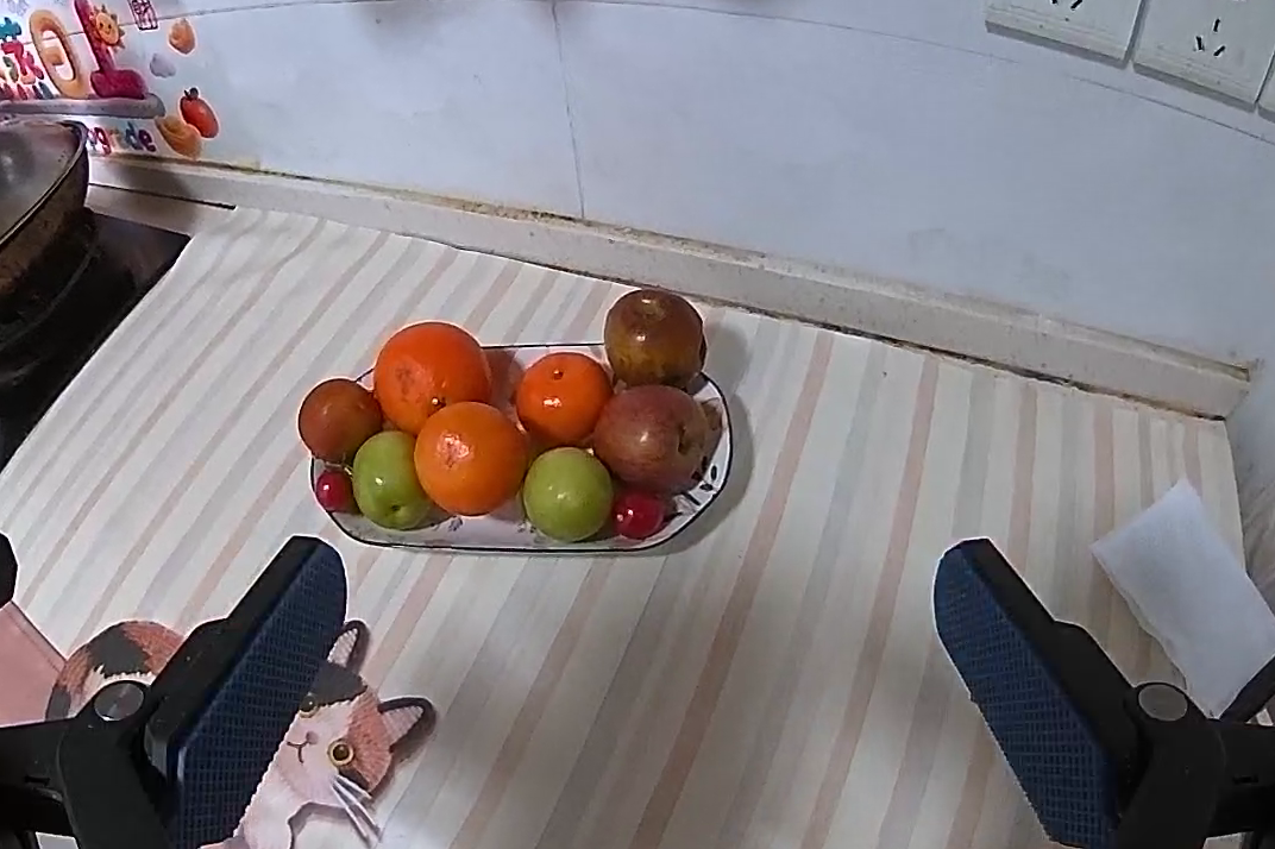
Prompt: Looking at the green apple at (x=566, y=486), how wide is it? Tell me briefly.
Response: Somewhere near 5 centimetres.

Prompt: What is the direct line distance between the fruit plate at (x=507, y=529) and the green apple at (x=566, y=486)? Answer in a sentence.
Response: The distance is about 7 centimetres.

Prompt: I want to know how far the green apple at (x=566, y=486) is from the camera. Answer in a sentence.
Response: I'd estimate 39 centimetres.

